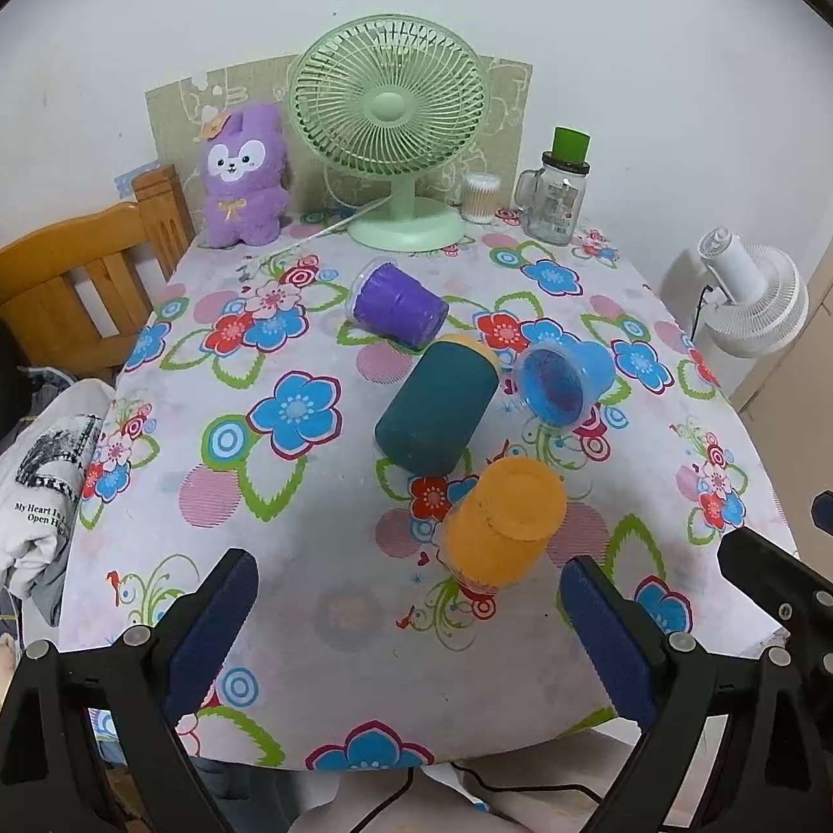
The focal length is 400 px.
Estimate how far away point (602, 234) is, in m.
0.58
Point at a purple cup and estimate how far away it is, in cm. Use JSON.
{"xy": [393, 304], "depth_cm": 34.9}
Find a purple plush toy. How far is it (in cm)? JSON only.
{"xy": [245, 149], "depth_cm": 41.3}
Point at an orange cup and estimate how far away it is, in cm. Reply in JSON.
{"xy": [501, 527], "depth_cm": 20.0}
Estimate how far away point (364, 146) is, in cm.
34.5
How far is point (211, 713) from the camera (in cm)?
19.8
